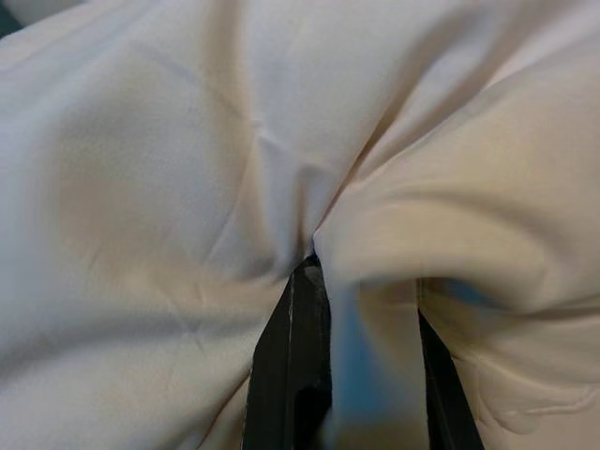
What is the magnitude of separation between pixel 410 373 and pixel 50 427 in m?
0.072

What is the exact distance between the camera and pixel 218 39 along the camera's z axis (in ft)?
0.256

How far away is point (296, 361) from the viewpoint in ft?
0.215

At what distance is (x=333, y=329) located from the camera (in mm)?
67

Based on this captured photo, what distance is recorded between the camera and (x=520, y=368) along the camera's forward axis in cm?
9.5

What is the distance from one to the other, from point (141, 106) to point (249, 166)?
0.025m

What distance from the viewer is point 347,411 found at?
0.062m

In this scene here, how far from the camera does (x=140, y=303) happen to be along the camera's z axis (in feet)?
0.258

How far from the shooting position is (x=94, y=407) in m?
0.077

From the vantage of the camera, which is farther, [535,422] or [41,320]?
[535,422]

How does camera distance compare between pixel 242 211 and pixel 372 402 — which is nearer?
pixel 372 402

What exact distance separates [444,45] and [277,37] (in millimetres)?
33

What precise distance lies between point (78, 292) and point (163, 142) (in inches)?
1.36

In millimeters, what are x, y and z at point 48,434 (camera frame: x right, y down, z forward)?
(-51, 43, 76)

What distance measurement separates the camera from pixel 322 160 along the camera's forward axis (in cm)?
7.9

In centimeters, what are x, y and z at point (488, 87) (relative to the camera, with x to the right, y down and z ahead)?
(3.7, -2.6, 7.5)

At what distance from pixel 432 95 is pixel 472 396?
7.5 centimetres

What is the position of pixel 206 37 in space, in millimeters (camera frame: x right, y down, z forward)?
(-20, -37, 77)

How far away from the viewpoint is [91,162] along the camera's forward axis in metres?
0.076

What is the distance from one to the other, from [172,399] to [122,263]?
30mm
